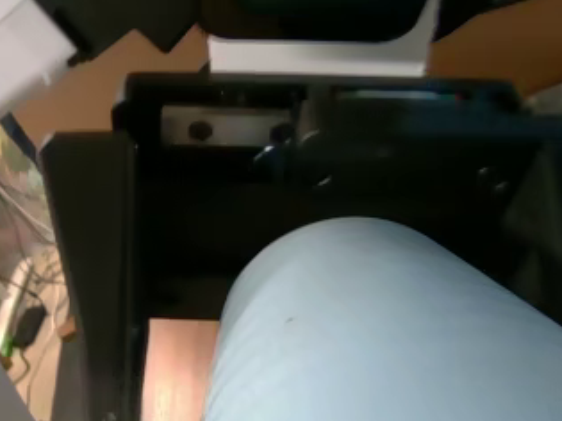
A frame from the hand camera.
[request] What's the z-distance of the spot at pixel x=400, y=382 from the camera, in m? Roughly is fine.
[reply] 0.07 m
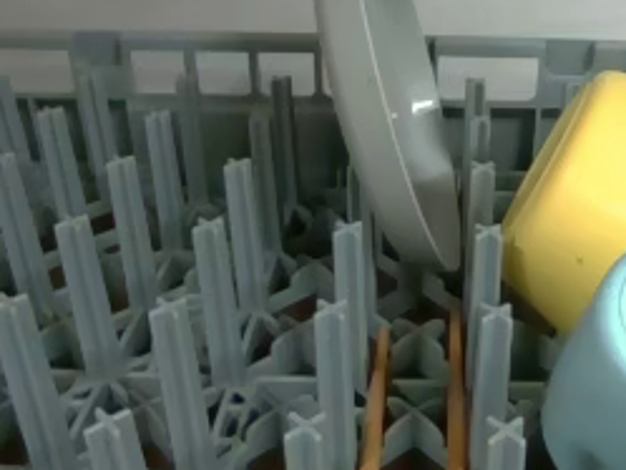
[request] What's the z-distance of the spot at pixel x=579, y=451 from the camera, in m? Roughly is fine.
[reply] 0.25 m
